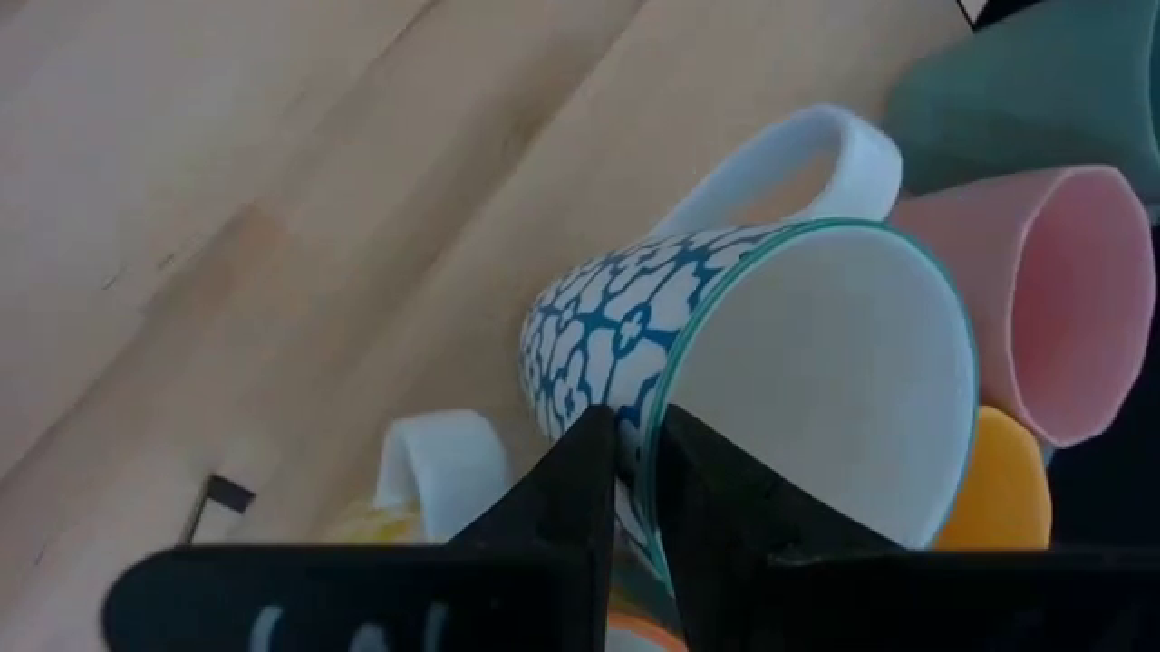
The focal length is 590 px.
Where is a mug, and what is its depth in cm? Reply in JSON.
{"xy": [1081, 305], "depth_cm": 21.1}
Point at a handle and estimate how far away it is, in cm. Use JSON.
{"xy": [872, 189], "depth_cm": 11.9}
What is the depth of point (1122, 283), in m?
0.204
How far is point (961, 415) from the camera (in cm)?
12.5
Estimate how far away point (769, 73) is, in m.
0.245
